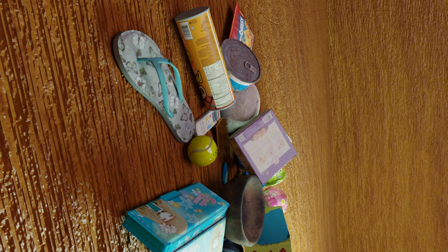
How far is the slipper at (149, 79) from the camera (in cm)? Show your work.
Opposite edges: (117, 33), (194, 129)
Actual size parallel to the image plane ≈ 23.0 cm
Apparent size = √((194 - 117)² + (129 - 33)²) = 123 px
Focal length ≈ 320 px
Depth = focal length × actual size / apparent size = 320 × 23.0 / 123 = 59.8 cm
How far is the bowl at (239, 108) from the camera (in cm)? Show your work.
Opposite edges: (221, 117), (258, 91)
Actual size parallel to the image plane ≈ 12.5 cm
Apparent size = √((258 - 221)² + (117 - 91)²) = 45 px
Depth = focal length × actual size / apparent size = 320 × 12.5 / 45 = 88.9 cm
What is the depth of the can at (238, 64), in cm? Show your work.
Opposite edges: (230, 38), (245, 89)
Actual size parallel to the image plane ≈ 13.5 cm
Apparent size = √((245 - 230)² + (89 - 38)²) = 53 px
Depth = focal length × actual size / apparent size = 320 × 13.5 / 53 = 81.5 cm
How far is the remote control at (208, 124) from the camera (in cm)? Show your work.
Opposite edges: (194, 134), (219, 111)
Actual size parallel to the image plane ≈ 8.2 cm
Apparent size = √((219 - 194)² + (134 - 111)²) = 34 px
Depth = focal length × actual size / apparent size = 320 × 8.2 / 34 = 77.2 cm
